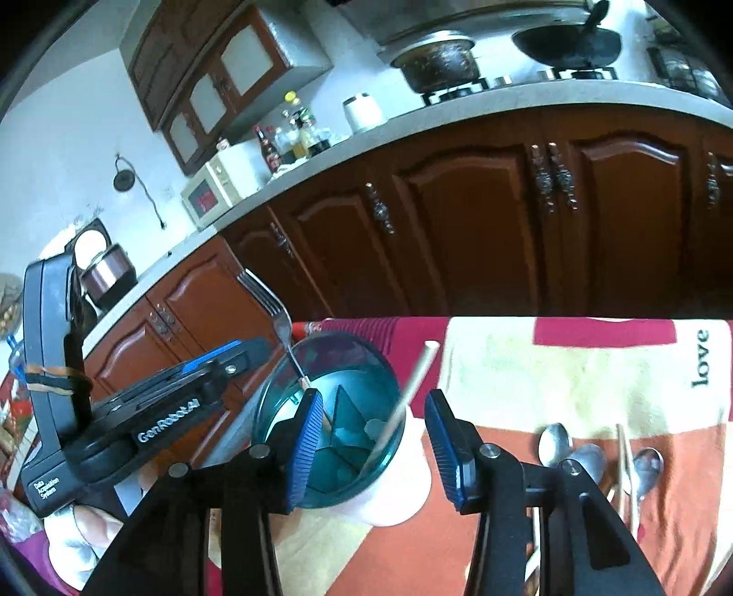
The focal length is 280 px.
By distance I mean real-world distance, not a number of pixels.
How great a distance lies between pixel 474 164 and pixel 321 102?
0.948 m

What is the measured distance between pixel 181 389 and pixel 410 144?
609 mm

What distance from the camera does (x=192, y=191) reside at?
1.184m

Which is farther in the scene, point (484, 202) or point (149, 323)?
point (149, 323)

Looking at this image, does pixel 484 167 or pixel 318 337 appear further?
pixel 484 167

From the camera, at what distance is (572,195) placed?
1.352 ft

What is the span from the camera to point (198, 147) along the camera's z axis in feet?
3.584

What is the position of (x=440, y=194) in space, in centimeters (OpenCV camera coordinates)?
(16.0, -29.2, 57.0)

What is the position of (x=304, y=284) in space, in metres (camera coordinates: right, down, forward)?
(-0.242, -0.153, 1.032)

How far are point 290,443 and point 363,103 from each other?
0.852 m

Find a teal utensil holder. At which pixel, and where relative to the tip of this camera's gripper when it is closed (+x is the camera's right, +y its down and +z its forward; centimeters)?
(280,381), offset (-7.3, 0.8, 8.8)

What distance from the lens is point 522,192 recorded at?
47.1 cm

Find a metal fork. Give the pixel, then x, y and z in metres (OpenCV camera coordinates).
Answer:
[275,312], at (-0.069, -0.010, 0.199)

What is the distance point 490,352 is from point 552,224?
16.61 inches

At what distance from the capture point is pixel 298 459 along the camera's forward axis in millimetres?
82

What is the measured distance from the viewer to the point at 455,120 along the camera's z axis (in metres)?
0.418

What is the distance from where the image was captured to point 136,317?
785 millimetres

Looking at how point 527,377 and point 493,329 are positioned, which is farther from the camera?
point 493,329

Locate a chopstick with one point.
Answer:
(412, 385)

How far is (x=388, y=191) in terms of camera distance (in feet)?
2.042
